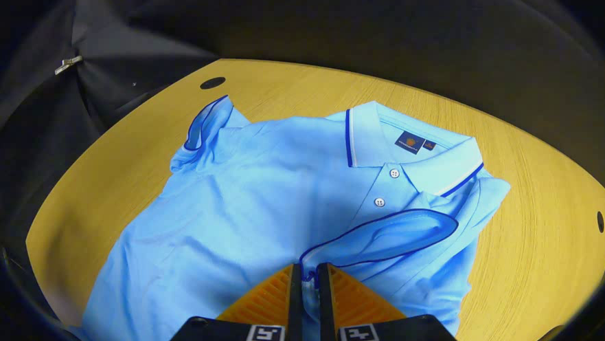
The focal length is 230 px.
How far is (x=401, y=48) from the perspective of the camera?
0.798 feet

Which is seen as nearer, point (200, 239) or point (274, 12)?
point (200, 239)

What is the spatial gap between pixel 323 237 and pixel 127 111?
0.686 metres

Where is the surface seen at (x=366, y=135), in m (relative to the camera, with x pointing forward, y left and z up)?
(0.235, -0.071, 0.044)

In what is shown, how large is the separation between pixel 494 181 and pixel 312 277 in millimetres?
197

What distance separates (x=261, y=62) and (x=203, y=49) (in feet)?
0.610

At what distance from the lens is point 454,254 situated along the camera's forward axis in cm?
12.5

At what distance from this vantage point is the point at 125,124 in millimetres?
317

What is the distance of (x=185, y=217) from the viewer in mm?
177

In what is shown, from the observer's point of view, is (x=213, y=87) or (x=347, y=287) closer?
(x=347, y=287)

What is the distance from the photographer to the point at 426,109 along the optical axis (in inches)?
10.26

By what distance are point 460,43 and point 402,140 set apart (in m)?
0.178

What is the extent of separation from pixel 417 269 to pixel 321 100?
24.9 centimetres

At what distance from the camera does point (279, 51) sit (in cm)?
35.7

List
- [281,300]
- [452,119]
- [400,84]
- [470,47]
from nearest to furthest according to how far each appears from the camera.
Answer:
[281,300] → [470,47] → [452,119] → [400,84]

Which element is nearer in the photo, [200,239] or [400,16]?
[200,239]

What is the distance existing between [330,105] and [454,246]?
230 millimetres

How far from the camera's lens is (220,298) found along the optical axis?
127 mm

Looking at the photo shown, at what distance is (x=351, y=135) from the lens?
9.34 inches

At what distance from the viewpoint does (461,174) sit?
0.184 meters

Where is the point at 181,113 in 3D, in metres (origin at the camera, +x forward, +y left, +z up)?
(0.304, 0.193, 0.102)

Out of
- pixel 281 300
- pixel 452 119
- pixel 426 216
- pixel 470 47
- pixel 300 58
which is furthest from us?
pixel 300 58

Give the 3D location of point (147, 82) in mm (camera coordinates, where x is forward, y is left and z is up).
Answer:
(475, 451, 290)
